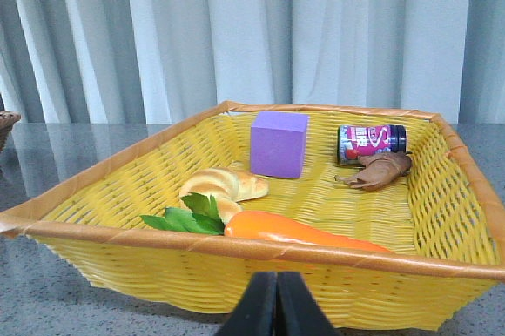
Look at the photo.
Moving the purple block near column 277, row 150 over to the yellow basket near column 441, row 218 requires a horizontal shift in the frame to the right.
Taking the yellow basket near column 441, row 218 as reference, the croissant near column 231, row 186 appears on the left side in the photo.
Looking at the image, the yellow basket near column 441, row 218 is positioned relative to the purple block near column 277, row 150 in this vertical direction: down.
